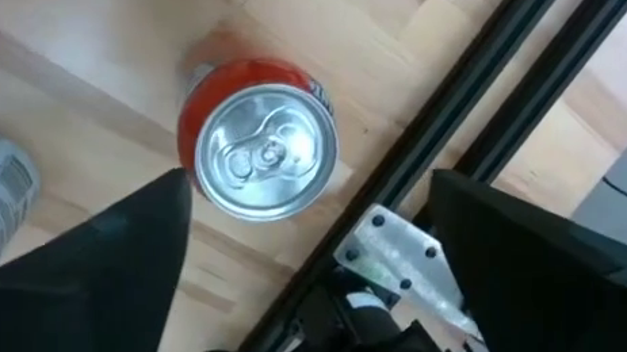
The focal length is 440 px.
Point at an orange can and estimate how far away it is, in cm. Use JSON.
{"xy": [257, 133], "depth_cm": 16.0}
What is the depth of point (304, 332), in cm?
30.7
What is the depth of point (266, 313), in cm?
33.1
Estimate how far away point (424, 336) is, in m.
0.219
